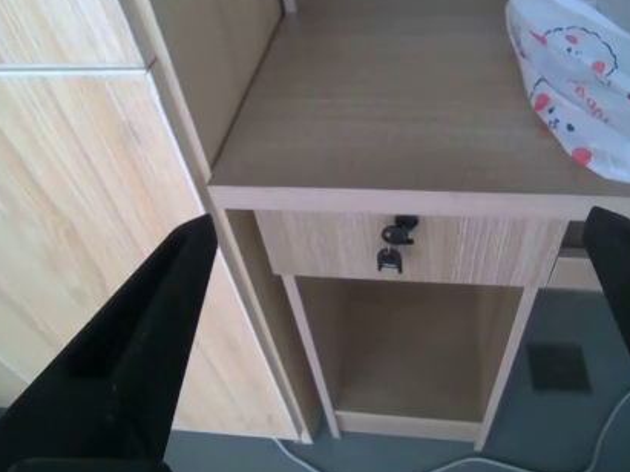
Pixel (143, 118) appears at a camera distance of 0.410 metres.
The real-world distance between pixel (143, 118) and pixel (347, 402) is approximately 0.668 metres.
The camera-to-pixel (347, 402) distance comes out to 0.910 metres.
